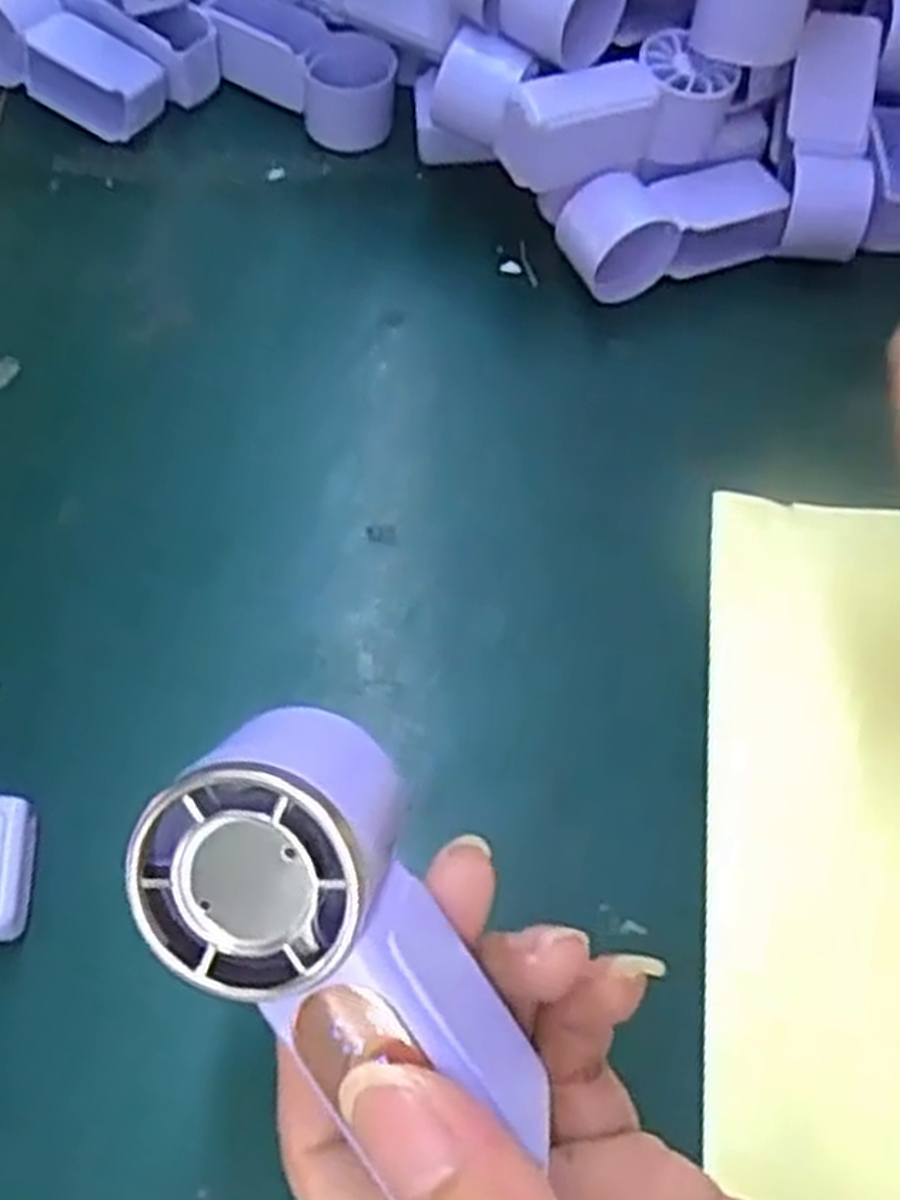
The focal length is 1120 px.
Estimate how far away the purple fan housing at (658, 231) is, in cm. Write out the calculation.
Opposite edges: (563, 254), (781, 184)
Physical size ≈ 9.0 cm
Apparent size = √((781 - 563)² + (254 - 184)²) = 229 px
Distance = focal length · physical size / apparent size = 1120 · 9.0 / 229 = 44.0 cm
